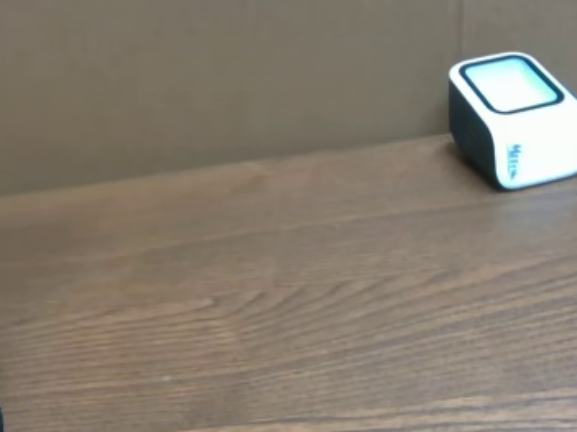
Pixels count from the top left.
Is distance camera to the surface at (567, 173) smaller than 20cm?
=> No
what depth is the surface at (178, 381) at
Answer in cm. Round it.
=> 33cm
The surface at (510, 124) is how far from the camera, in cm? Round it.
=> 45cm
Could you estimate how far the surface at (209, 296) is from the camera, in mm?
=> 405mm
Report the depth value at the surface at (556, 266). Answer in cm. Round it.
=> 37cm
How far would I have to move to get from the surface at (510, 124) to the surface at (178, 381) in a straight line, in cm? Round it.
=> 34cm
